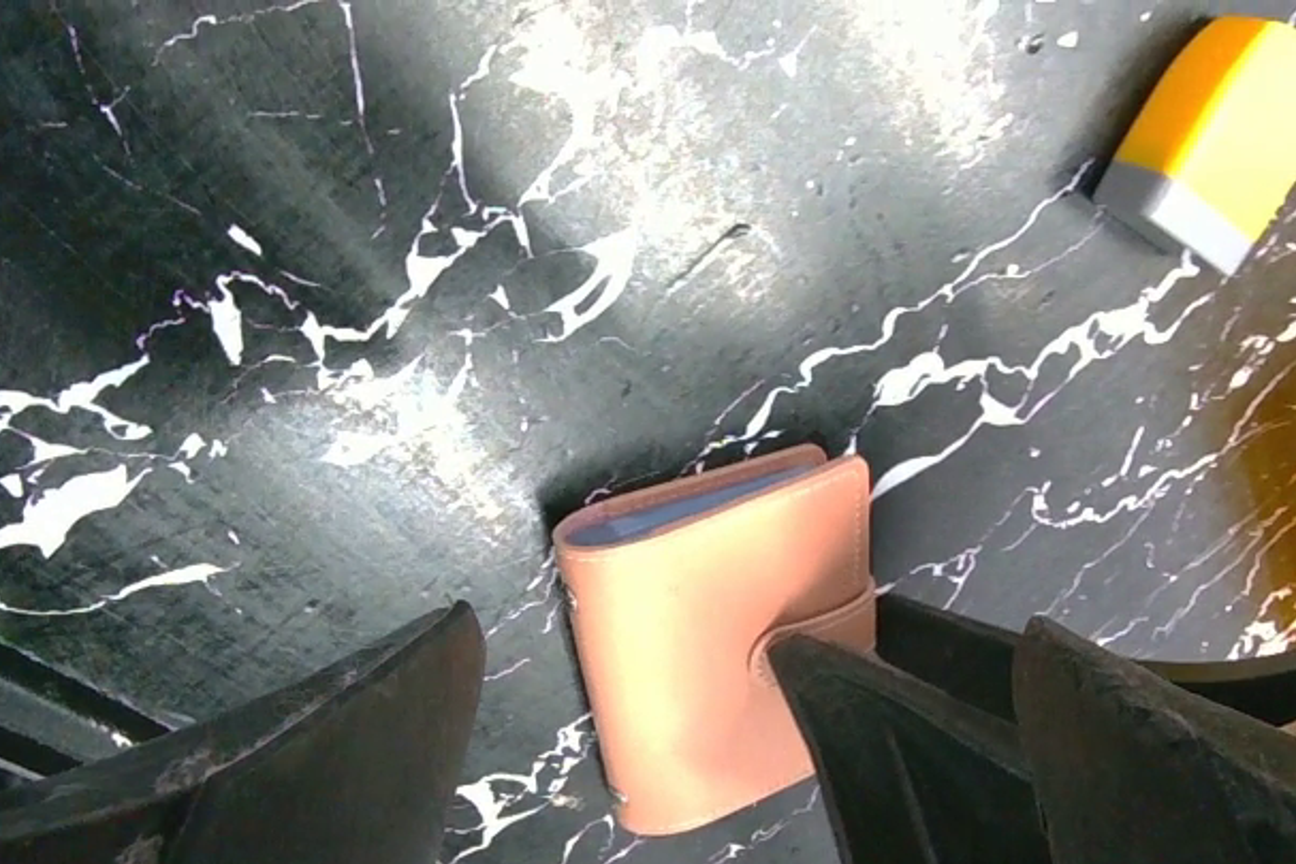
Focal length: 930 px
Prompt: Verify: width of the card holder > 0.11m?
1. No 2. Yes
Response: 1. No

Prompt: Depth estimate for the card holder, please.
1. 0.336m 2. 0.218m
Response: 2. 0.218m

